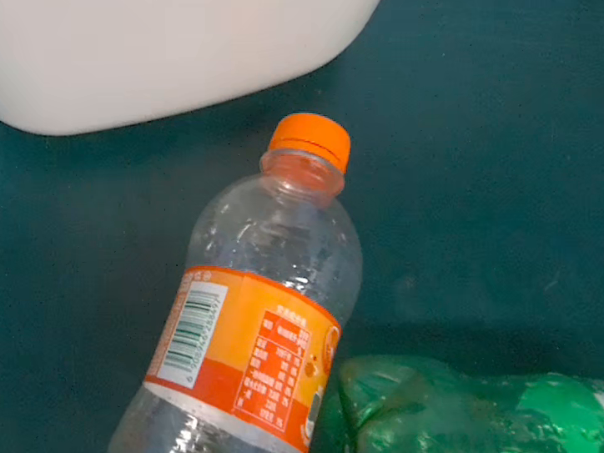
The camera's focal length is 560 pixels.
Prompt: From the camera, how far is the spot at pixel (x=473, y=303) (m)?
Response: 0.264 m

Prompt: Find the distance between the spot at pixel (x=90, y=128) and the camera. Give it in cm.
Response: 23.0 cm

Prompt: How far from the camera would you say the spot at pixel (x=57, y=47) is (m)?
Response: 0.171 m

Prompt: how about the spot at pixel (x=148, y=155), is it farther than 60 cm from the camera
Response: no

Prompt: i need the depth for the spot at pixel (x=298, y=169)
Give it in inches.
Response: 8.5 in

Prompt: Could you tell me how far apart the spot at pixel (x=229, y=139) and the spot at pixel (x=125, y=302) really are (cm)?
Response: 8.4 cm

